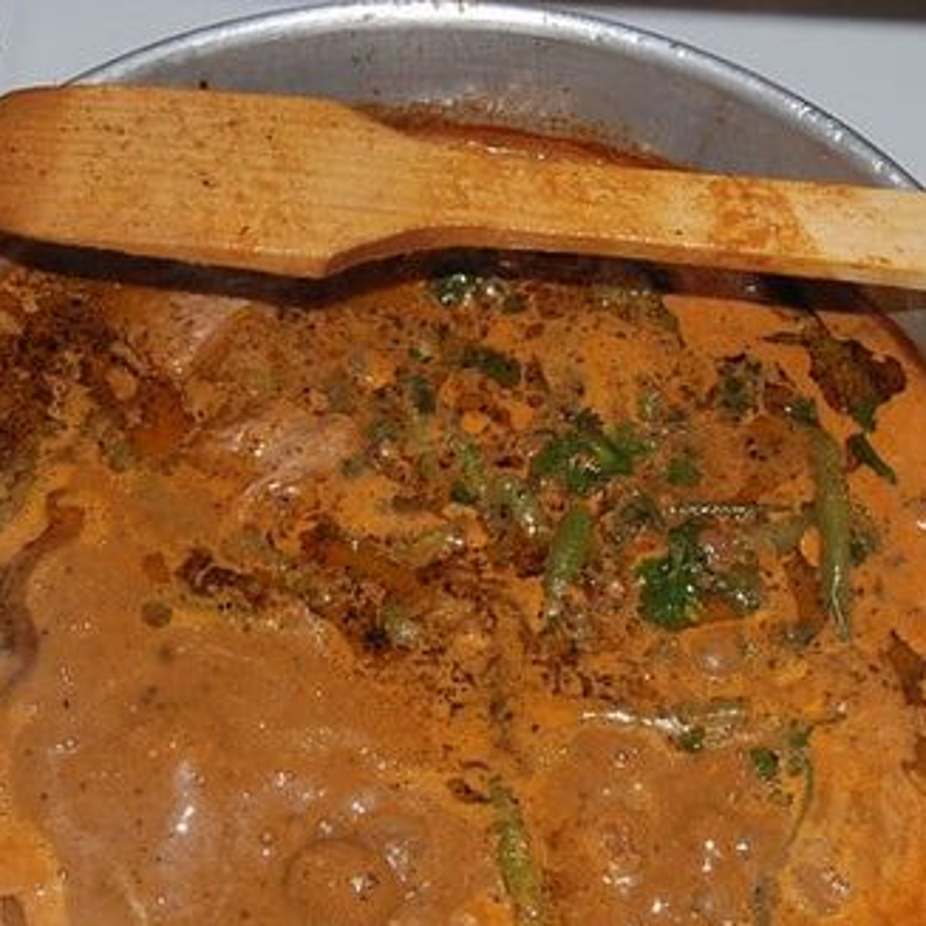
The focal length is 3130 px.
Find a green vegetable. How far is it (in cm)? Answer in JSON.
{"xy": [831, 525], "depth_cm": 91.7}
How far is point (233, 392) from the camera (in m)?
0.936
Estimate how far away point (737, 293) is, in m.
0.956
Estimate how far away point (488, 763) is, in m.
0.886
